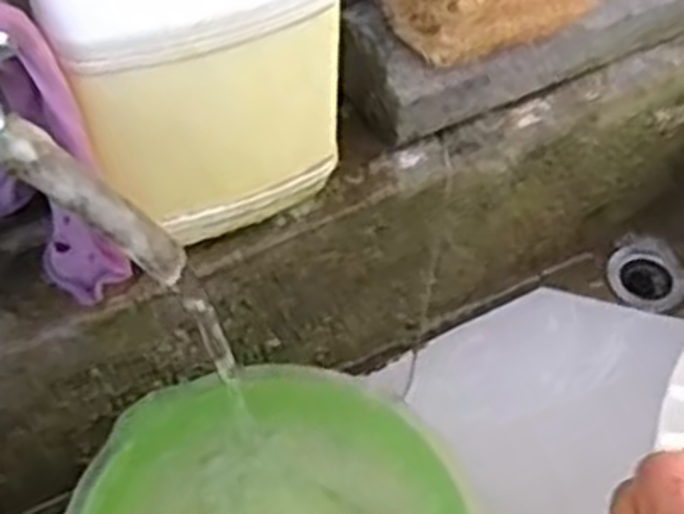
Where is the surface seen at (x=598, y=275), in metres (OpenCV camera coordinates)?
(0.204, 0.015, 0.882)

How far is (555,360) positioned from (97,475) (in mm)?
336

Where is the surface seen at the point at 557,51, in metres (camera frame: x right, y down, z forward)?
(0.133, -0.127, 0.689)

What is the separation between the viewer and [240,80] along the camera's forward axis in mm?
534

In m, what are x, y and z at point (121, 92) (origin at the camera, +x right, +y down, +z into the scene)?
(-0.102, -0.076, 0.504)

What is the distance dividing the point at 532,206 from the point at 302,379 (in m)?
0.21

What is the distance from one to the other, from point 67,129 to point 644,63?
16.40 inches

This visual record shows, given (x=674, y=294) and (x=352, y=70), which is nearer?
(x=352, y=70)

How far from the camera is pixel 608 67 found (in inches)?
29.31

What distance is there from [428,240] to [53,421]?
0.27 meters

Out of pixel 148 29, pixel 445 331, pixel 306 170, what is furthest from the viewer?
pixel 445 331

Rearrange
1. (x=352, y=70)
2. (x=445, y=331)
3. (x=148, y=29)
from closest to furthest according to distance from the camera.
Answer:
(x=148, y=29) → (x=352, y=70) → (x=445, y=331)

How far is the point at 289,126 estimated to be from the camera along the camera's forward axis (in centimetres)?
58.6

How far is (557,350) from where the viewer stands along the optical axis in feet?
2.60

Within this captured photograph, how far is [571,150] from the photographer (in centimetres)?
74.0

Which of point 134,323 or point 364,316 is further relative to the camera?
point 364,316

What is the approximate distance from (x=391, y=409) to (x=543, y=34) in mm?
243

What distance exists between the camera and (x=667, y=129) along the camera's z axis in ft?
2.58

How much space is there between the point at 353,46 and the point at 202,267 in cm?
17.0

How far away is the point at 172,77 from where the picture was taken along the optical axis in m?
0.51

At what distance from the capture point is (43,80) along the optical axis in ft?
1.58

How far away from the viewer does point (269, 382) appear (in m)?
0.68

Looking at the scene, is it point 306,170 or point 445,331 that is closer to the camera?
point 306,170
